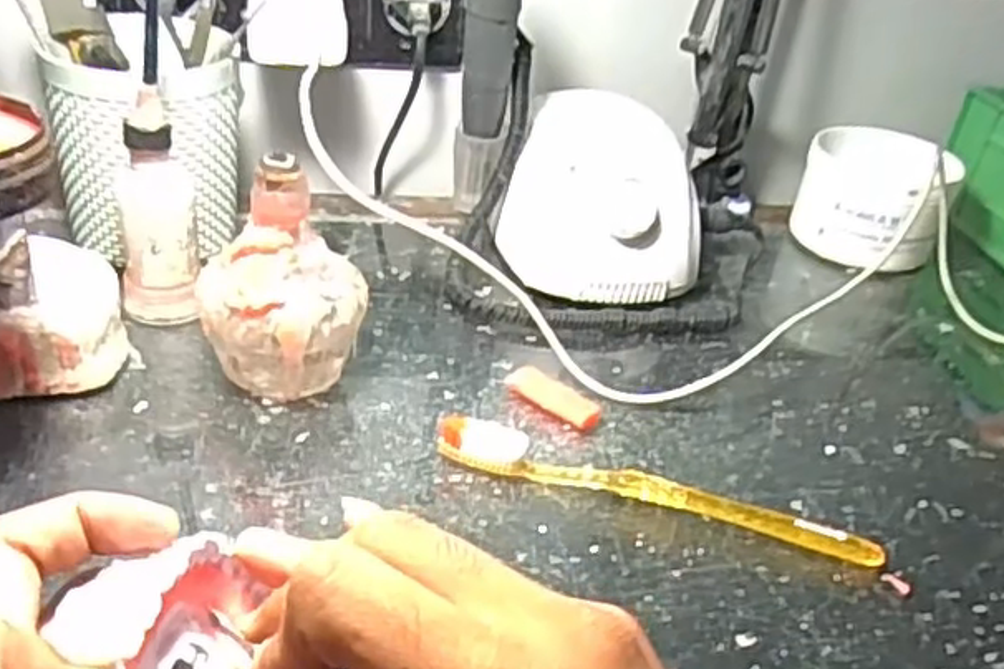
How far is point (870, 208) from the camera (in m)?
0.61
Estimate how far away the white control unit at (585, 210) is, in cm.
58.5
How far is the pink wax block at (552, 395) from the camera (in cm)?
48.6
